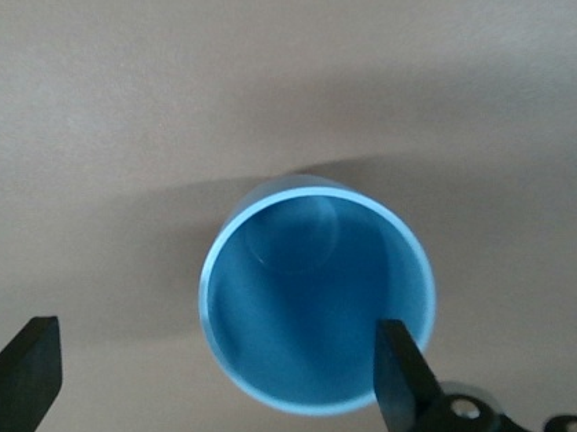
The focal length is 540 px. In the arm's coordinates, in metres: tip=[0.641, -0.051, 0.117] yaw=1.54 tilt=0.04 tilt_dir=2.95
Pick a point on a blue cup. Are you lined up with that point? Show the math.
Blue cup: at (311, 260)
Going straight down, the gripper lands at: (220, 327)
Error right in the picture ≈ 0.043 m
Error up in the picture ≈ -0.002 m
Picture right, in the arm's axes = (cos(yaw), sin(yaw)) = (cos(1.54), sin(1.54)) = (0.031, 1.000)
Picture up, in the arm's axes = (-sin(yaw), cos(yaw)) = (-1.000, 0.031)
Move = error right × picture right + error up × picture up = 0.043 × (0.031, 1.000) + (-0.002) × (-1.000, 0.031) = (0.003, 0.043) m
Goal = tip + move = (0.641, -0.051) + (0.003, 0.043) = (0.644, -0.008) m
Distance to move = √(0.003² + 0.043²) = 0.043 m
Lined up (within 0.02 m)? 0.043 ≥ 0.02, so no
